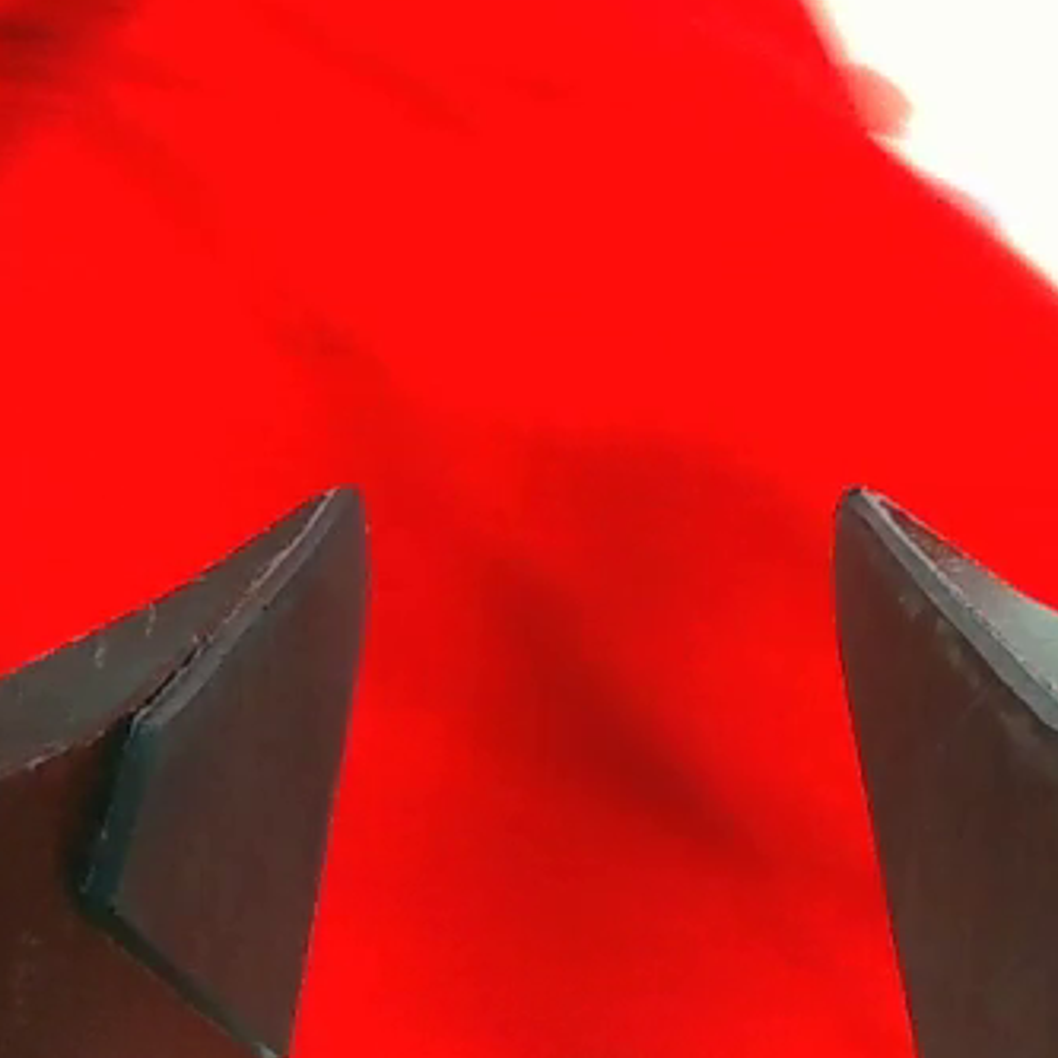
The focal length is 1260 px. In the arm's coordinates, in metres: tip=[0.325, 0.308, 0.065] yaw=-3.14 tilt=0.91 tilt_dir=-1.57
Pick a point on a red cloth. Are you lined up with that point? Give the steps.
Red cloth: at (189, 61)
Going straight down, the gripper lands at: (596, 499)
Error right in the picture: about -0.064 m
Error up in the picture: about 0.068 m
Picture right, in the arm's axes = (cos(yaw), sin(yaw)) = (cos(-3.14), sin(-3.14)) = (-1.000, -0.002)
Picture up, in the arm's axes = (-sin(yaw), cos(yaw)) = (0.002, -1.000)
Move = error right * picture right + error up * picture up = -0.064 * (-1.000, -0.002) + 0.068 * (0.002, -1.000) = (0.064, -0.068) m
Target = tip + move = (0.325, 0.308) + (0.064, -0.068) = (0.389, 0.240) m
Length of the move = sqrt(0.064^2 + (-0.068)^2) = 0.093 m
Lined up (within 0.02 m)? 0.093 >= 0.02, so no
